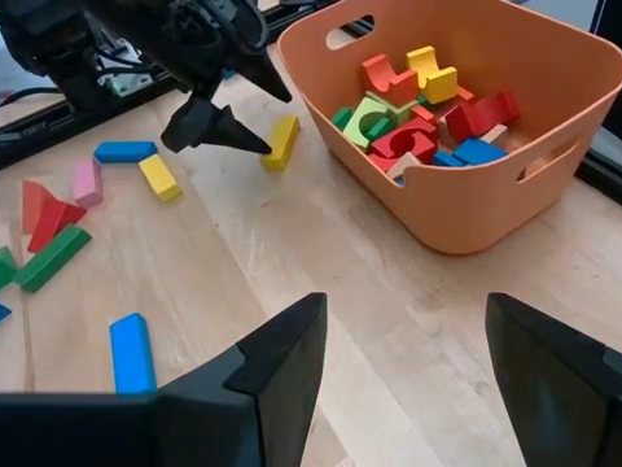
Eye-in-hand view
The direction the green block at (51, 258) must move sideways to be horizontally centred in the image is right.
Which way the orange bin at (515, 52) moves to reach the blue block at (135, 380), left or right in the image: left.
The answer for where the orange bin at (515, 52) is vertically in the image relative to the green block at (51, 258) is up.
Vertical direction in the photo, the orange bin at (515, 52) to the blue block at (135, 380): down.
